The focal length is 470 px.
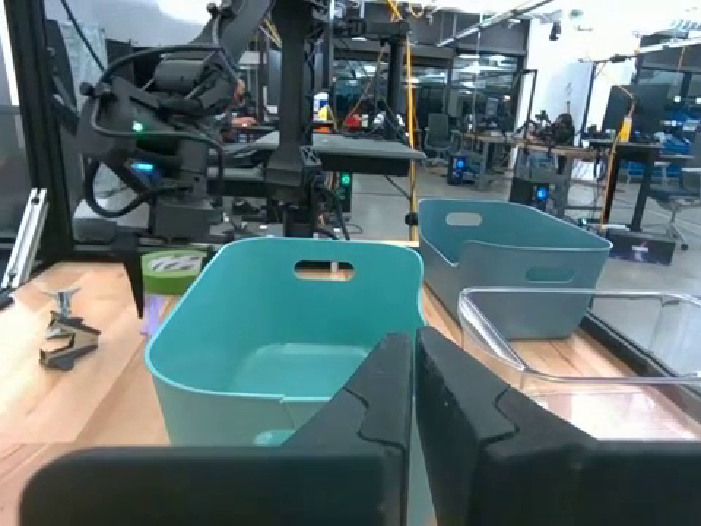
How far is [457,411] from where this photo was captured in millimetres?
70

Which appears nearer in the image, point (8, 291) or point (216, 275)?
point (216, 275)

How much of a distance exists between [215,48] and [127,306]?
0.322 m

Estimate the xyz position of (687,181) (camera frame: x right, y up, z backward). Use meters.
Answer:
(3.048, 0.734, -4.127)

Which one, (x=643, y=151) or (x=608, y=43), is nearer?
(x=643, y=151)

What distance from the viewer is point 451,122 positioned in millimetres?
5182

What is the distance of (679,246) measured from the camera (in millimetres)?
4037

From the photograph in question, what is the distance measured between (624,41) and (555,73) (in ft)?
2.335

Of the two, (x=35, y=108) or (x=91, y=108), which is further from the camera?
(x=35, y=108)

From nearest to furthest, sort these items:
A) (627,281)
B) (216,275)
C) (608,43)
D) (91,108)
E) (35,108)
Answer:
(216,275) < (91,108) < (35,108) < (627,281) < (608,43)

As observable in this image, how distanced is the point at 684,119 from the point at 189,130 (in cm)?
577.1

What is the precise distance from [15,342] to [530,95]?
5.399 meters

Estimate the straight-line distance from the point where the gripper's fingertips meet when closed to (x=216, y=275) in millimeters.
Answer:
313

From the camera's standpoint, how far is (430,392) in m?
0.086

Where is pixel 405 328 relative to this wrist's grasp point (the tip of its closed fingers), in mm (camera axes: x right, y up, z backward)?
(42, -48, -377)

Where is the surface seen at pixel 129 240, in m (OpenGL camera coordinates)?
(-0.222, 0.023, -0.483)

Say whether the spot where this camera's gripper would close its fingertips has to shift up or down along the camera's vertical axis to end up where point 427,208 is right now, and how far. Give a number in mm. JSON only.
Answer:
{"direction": "up", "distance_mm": 104}

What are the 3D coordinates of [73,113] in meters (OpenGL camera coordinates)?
(-0.380, 0.206, -0.663)

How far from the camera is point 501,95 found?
513.2 centimetres

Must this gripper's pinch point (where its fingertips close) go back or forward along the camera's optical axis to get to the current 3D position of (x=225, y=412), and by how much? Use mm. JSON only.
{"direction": "forward", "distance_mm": 116}

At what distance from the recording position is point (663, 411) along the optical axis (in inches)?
12.20

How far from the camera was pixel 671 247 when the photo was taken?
3748 mm

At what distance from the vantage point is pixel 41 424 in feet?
1.237

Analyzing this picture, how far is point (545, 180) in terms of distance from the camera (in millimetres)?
4427

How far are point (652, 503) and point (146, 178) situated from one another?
0.508 m

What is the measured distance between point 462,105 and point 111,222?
5189 millimetres

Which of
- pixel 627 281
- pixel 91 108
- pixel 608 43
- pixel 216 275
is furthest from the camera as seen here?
pixel 608 43
